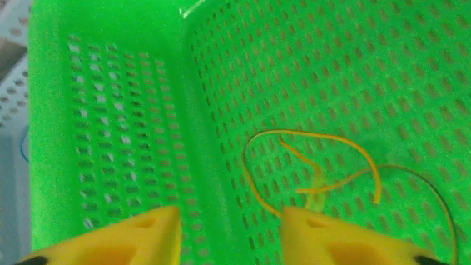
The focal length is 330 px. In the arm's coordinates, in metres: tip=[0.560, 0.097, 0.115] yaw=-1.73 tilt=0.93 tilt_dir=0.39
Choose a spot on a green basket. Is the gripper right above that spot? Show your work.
Green basket: at (112, 22)
Spot straight below the gripper: (333, 213)
Error right in the image: about -0.117 m
Error up in the image: about 0.120 m
Image right, in the arm's axes = (cos(yaw), sin(yaw)) = (cos(-1.73), sin(-1.73)) = (-0.159, -0.987)
Image up, in the arm's axes = (-sin(yaw), cos(yaw)) = (0.987, -0.159)
Move = error right * image right + error up * image up = -0.117 * (-0.159, -0.987) + 0.120 * (0.987, -0.159) = (0.137, 0.096) m
Target = tip + move = (0.560, 0.097) + (0.137, 0.096) = (0.697, 0.193) m
Length of the move = sqrt(0.137^2 + 0.096^2) = 0.167 m
Lined up (within 0.02 m)? 0.167 >= 0.02, so no
